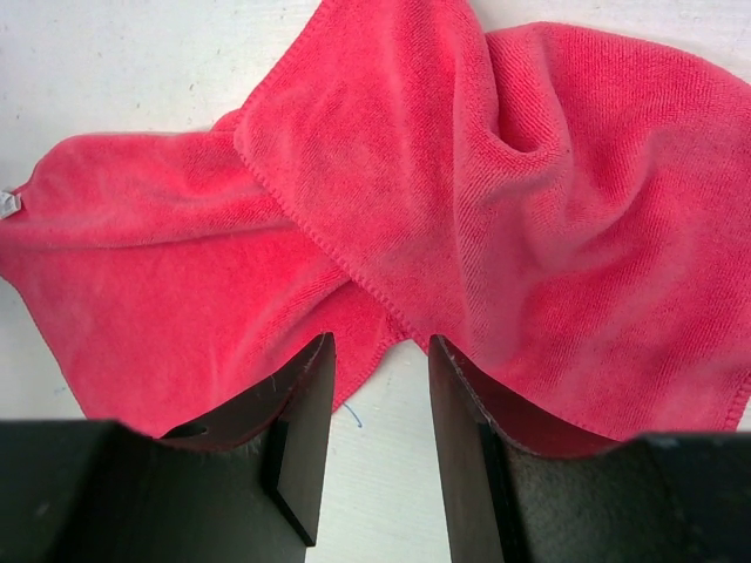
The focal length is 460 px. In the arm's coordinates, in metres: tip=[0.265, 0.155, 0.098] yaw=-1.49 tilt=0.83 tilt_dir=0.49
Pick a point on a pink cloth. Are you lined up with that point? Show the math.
Pink cloth: at (528, 194)
Where the gripper would land if it went straight down: (446, 306)
Gap right in the picture ≈ 0.039 m
Gap up in the picture ≈ 0.049 m
Picture right, in the arm's axes = (cos(yaw), sin(yaw)) = (cos(-1.49), sin(-1.49)) = (0.081, -0.997)
Picture up, in the arm's axes = (-sin(yaw), cos(yaw)) = (0.997, 0.081)
Move = gap right × picture right + gap up × picture up = 0.039 × (0.081, -0.997) + 0.049 × (0.997, 0.081) = (0.052, -0.035) m
New position = tip + move = (0.265, 0.155) + (0.052, -0.035) = (0.317, 0.120) m
Distance to move = √(0.052² + (-0.035)²) = 0.063 m
Lined up (within 0.02 m)? 0.063 ≥ 0.02, so no
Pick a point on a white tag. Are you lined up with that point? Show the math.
White tag: at (8, 202)
Where the gripper would land if it went straight down: (446, 306)
Gap right in the picture ≈ -0.333 m
Gap up in the picture ≈ 0.056 m
Picture right, in the arm's axes = (cos(yaw), sin(yaw)) = (cos(-1.49), sin(-1.49)) = (0.081, -0.997)
Picture up, in the arm's axes = (-sin(yaw), cos(yaw)) = (0.997, 0.081)
Move = gap right × picture right + gap up × picture up = -0.333 × (0.081, -0.997) + 0.056 × (0.997, 0.081) = (0.029, 0.337) m
New position = tip + move = (0.265, 0.155) + (0.029, 0.337) = (0.294, 0.492) m
Distance to move = √(0.029² + 0.337²) = 0.338 m
Lined up (within 0.02 m)? 0.338 ≥ 0.02, so no
